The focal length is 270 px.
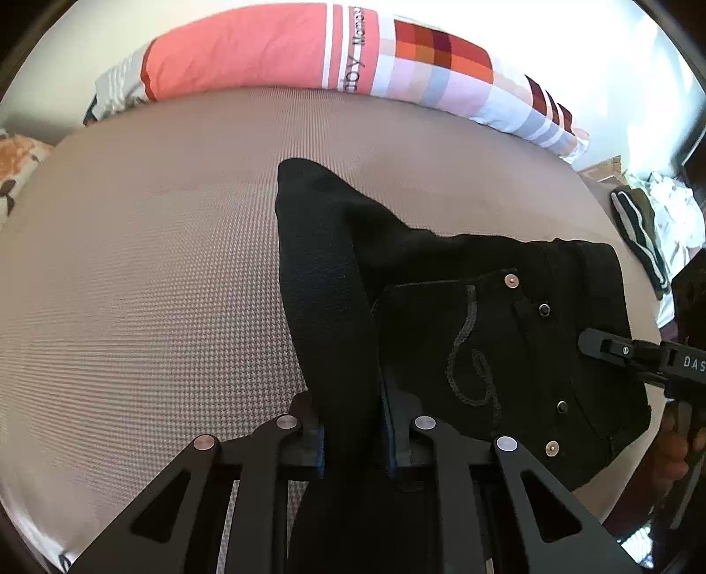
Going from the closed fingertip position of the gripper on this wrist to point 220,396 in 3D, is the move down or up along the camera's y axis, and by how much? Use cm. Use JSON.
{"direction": "down", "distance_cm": 2.0}

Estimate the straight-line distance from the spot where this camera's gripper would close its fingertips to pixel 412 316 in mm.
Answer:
41

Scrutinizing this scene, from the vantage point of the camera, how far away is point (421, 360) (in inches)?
5.15

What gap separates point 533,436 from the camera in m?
0.109

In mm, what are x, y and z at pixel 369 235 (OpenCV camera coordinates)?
(8, -34, 142)

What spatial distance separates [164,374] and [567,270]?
274 mm

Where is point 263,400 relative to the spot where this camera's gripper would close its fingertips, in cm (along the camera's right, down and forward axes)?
(-5.0, 2.1, 0.7)

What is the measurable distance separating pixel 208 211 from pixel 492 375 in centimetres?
22.8

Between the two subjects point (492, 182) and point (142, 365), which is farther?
point (492, 182)

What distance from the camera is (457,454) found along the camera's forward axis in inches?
2.50

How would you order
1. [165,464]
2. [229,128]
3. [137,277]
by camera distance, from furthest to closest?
[229,128], [137,277], [165,464]

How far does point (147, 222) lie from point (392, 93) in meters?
0.380

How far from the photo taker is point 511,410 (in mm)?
119

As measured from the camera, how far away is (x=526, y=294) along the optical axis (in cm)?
14.7

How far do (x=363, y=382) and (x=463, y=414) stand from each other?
2.36 inches

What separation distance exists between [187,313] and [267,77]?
1.187ft

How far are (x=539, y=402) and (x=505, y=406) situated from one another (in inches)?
0.99

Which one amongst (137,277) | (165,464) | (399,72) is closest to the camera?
(165,464)

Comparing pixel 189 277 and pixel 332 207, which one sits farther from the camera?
pixel 189 277

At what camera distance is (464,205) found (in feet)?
0.815

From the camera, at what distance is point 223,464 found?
6.1 centimetres

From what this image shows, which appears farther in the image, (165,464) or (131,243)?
(131,243)

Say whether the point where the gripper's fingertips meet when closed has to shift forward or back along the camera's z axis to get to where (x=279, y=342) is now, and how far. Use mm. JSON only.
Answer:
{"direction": "forward", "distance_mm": 23}

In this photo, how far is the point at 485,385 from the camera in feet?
0.412

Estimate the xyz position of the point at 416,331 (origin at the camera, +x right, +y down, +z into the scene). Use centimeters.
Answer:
(3.2, 1.7, 13.6)

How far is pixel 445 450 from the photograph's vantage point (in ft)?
0.214

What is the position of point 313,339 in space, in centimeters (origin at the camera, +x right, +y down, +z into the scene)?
(-1.5, 1.5, 10.2)
